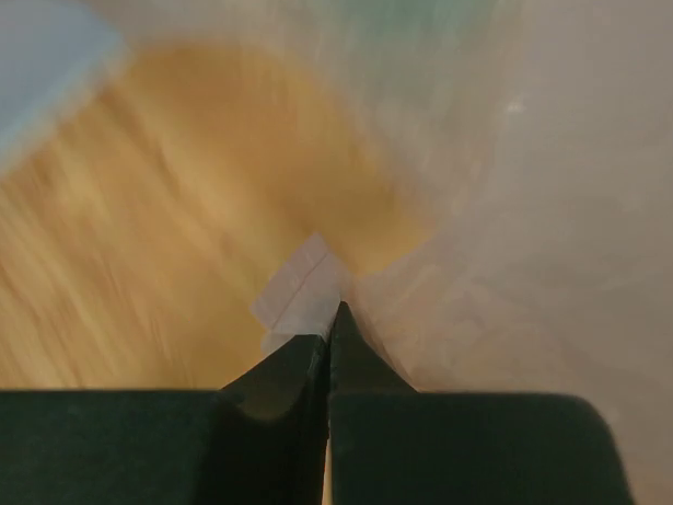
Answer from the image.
> what depth is the spot at pixel (x=442, y=136) at
Report lengths in m. Roughly is fine.
0.40
> Based on this photo, what's the distance between the spot at pixel (x=49, y=141) and the spot at pixel (x=442, y=136) (m)? Roughly is fine.
0.39
> How far back from the lens is the spot at pixel (x=528, y=34) (m)? Roughly is fine.
0.40
> what depth is the spot at pixel (x=409, y=251) at
Report lengths in m. Roughly is fine.
0.39
